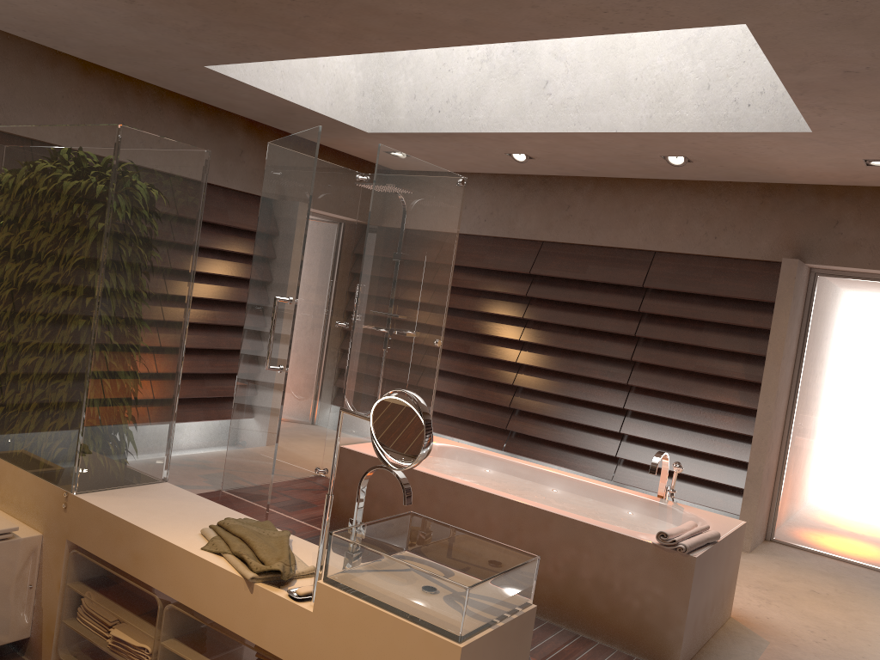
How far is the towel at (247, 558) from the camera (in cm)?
218.9
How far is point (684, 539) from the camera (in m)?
3.316
